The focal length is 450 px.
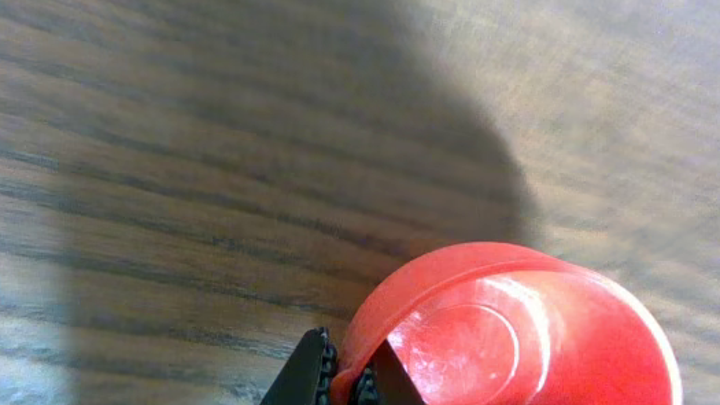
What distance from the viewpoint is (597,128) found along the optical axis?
13.7 centimetres

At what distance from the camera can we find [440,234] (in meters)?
0.122

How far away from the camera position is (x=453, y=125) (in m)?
0.122

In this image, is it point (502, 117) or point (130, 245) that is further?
point (502, 117)

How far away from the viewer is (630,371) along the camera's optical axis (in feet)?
0.333

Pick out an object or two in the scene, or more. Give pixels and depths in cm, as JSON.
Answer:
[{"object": "red scoop", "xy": [524, 352], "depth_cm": 11.4}]

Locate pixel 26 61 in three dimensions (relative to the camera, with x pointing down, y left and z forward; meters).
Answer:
(-0.030, 0.071, 0.092)

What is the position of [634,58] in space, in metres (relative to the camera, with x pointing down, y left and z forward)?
(-0.045, -0.086, 0.141)

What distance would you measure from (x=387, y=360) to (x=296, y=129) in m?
0.058

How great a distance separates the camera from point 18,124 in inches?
3.59

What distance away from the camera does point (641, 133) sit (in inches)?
5.61

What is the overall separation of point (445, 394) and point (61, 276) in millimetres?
94

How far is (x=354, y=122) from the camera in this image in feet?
0.373

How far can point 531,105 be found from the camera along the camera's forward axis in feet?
0.426

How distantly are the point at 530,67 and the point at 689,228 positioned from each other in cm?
7.9

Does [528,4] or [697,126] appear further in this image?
[697,126]

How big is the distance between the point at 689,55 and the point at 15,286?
0.201 m
